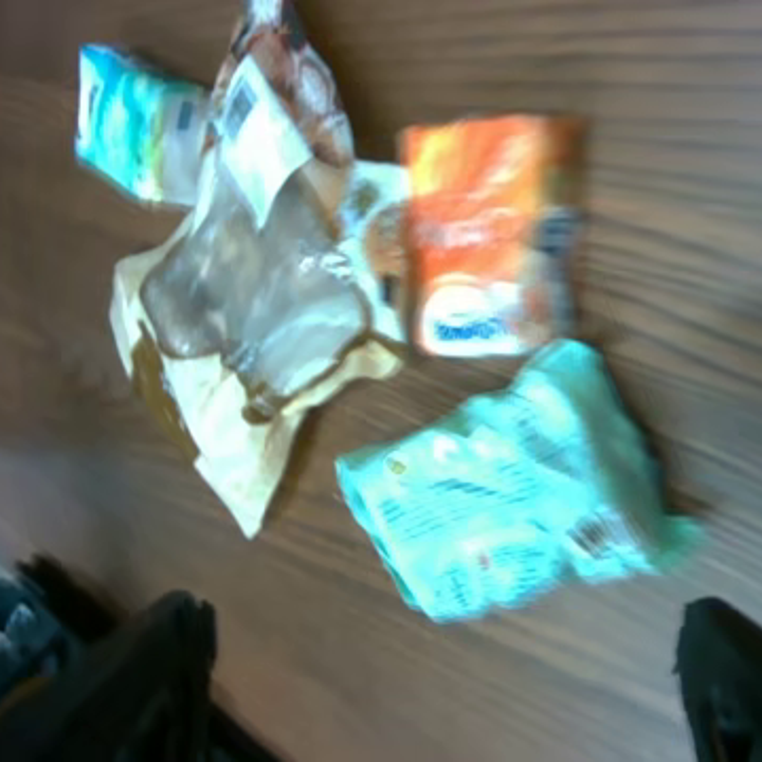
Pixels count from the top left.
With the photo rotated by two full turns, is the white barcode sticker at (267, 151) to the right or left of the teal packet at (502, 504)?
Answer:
Left
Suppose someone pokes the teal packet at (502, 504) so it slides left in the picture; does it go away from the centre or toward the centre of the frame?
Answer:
Toward the centre
